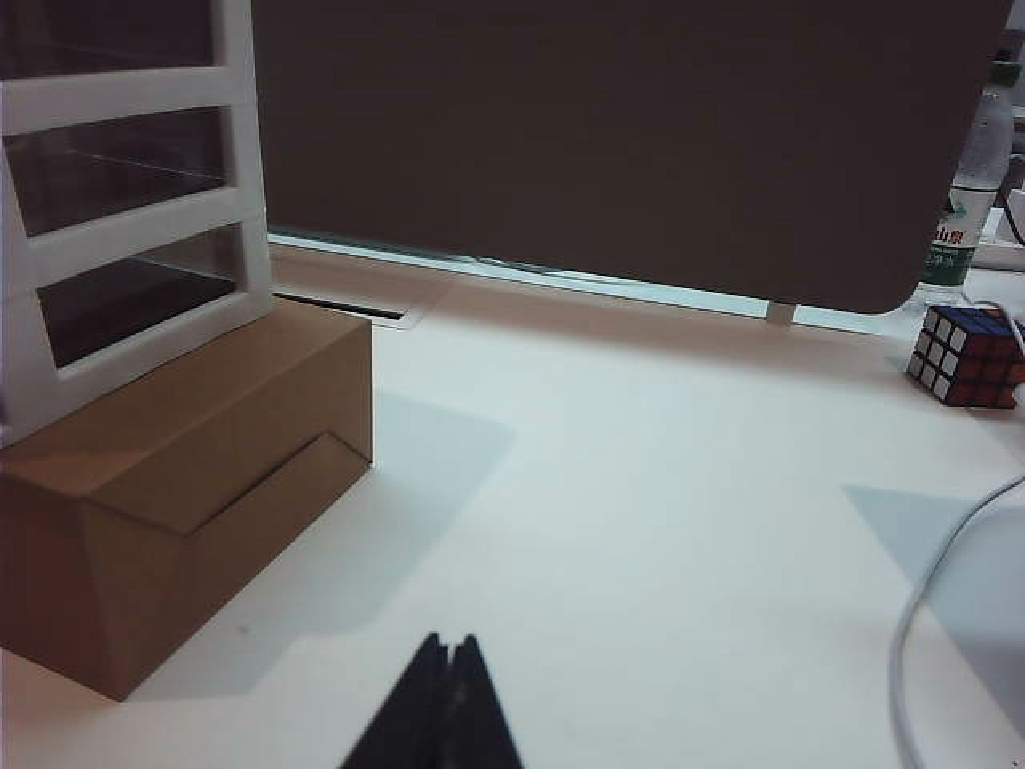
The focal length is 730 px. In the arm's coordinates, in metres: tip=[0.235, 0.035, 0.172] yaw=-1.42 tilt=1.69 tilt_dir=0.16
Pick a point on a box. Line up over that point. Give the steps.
Box: at (176, 465)
Where the gripper would land: below the image
Error right in the image ~ -0.114 m
Error up in the image ~ 0.158 m
Image right, in the arm's axes = (cos(yaw), sin(yaw)) = (cos(-1.42), sin(-1.42)) = (0.150, -0.989)
Image up, in the arm's axes = (-sin(yaw), cos(yaw)) = (0.989, 0.150)
Move = error right * image right + error up * image up = -0.114 * (0.150, -0.989) + 0.158 * (0.989, 0.150) = (0.139, 0.136) m
Target = tip + move = (0.235, 0.035) + (0.139, 0.136) = (0.374, 0.171) m
Distance to move = sqrt(0.139**2 + 0.136**2) = 0.194 m
Already lined up (within 0.02 m)? 0.194 >= 0.02, so no
